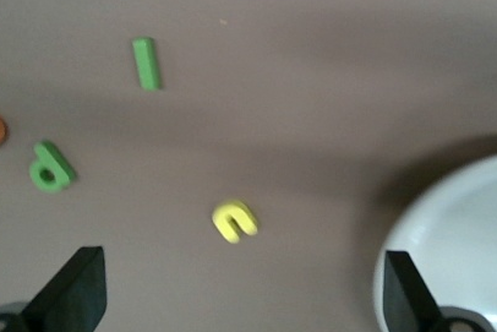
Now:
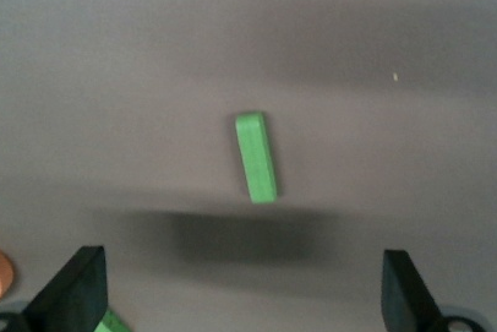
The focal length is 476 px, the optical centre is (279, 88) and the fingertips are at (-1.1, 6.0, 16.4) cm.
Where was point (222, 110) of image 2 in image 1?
[124, 35]
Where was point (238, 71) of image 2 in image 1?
[135, 13]
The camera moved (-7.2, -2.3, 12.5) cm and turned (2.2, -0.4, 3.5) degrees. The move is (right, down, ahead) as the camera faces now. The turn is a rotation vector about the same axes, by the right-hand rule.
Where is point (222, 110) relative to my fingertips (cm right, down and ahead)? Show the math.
Match in image 1: (124, 35)
Lens distortion: small
Corrected for the turn = (124, 35) rotated by (-2.2, 0.4, -3.5) degrees = (126, 63)
Parallax in x = 126 - 222 = -96 px
Pixels from centre = 126 - 279 = -153 px
Depth = (focal length * move right - pixels from centre * move ahead) / parallax = (476 * (-7.2) - (-153) * 12.5) / (-96) = (-3427.2 - (-1912.5)) / (-96) = -1514.7 / (-96) = 15.8 cm
Right of the camera = (x - centre x) * depth / focal length = (222 - 279) * 15.8 / 476 = -1.9 cm
Down from the camera = (y - centre y) * depth / focal length = (110 - 88) * 15.8 / 476 = 0.7 cm
Offset = (right, down, depth) - fingertips = (-1.9, 0.7, 15.8) - (-1.1, 6.0, 16.4) = (-0.8, -5.3, -0.6) cm
Between the fingers? no
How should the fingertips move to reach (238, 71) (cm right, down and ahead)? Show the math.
Match in image 1: (135, 13)
Lens distortion: small
Corrected for the turn = (135, 13) rotated by (-2.2, 0.4, -3.5) degrees = (136, 40)
Parallax in x = 136 - 238 = -102 px
Pixels from centre = 136 - 279 = -143 px
Depth = (focal length * move right - pixels from centre * move ahead) / parallax = (476 * (-7.2) - (-143) * 12.5) / (-102) = (-3427.2 - (-1787.5)) / (-102) = -1639.7 / (-102) = 16.1 cm
Right of the camera = (x - centre x) * depth / focal length = (238 - 279) * 16.1 / 476 = -1.4 cm
Down from the camera = (y - centre y) * depth / focal length = (71 - 88) * 16.1 / 476 = -0.6 cm
Offset = (right, down, depth) - fingertips = (-1.4, -0.6, 16.1) - (-1.1, 6.0, 16.4) = (-0.3, -6.6, -0.3) cm
Between the fingers? no
